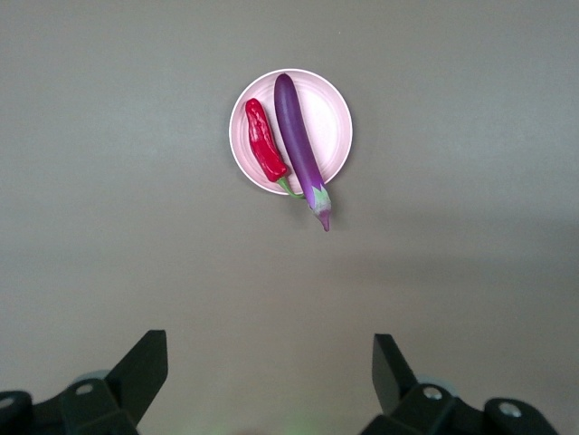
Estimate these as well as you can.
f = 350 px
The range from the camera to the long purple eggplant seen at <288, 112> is 0.54 m.
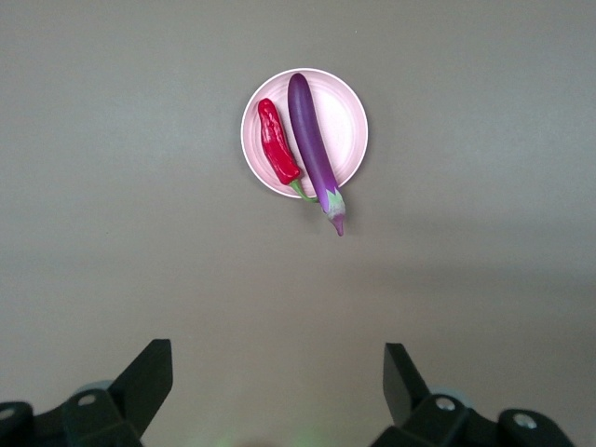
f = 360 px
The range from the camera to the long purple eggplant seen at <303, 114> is 0.54 m.
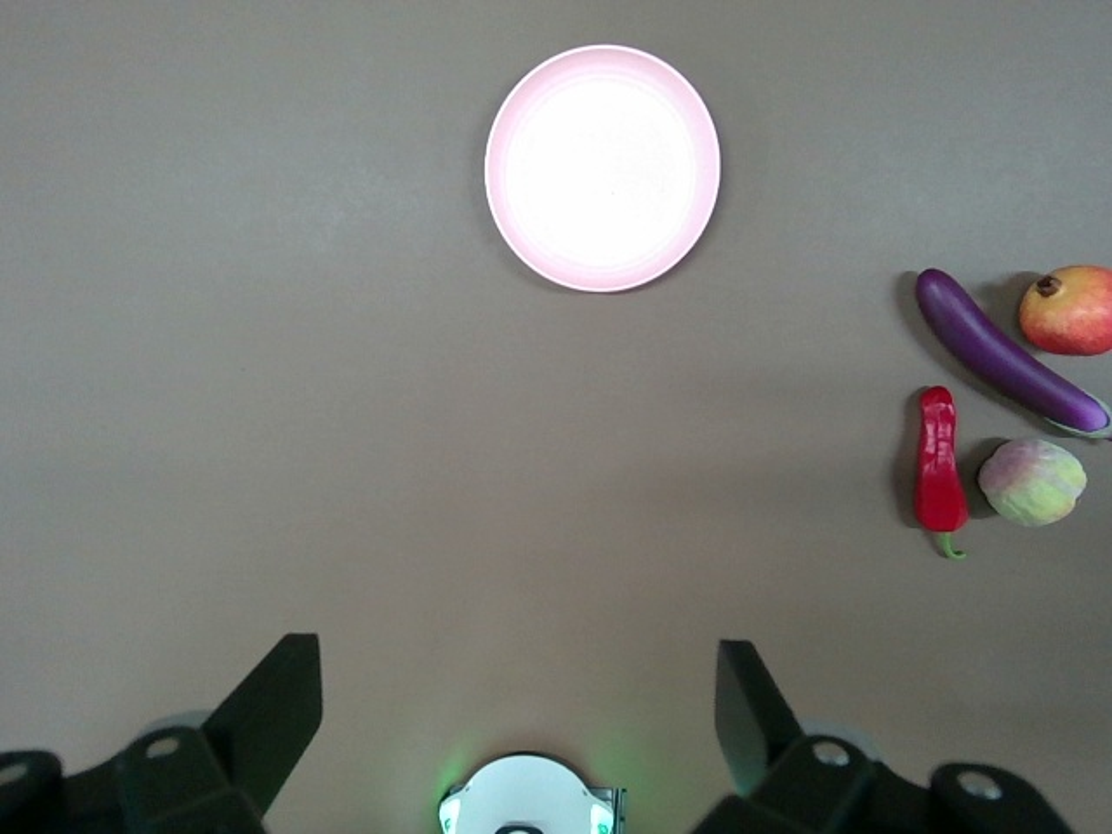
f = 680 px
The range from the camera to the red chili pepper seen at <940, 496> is 0.62 m.
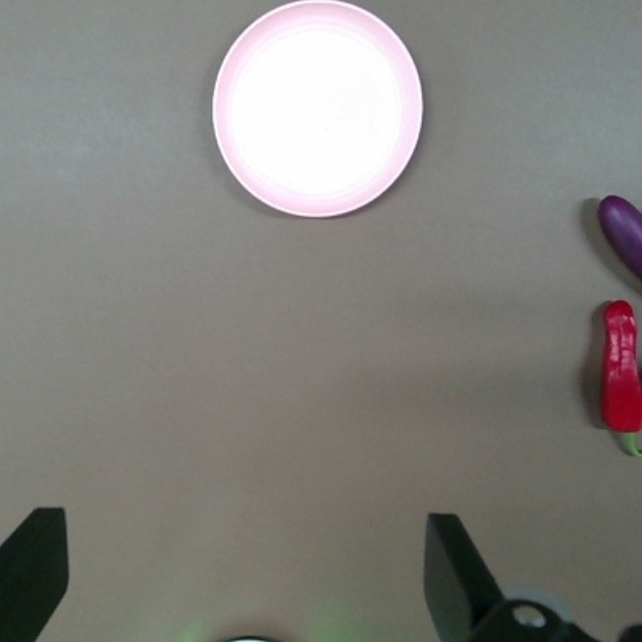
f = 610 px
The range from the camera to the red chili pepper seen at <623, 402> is 0.62 m.
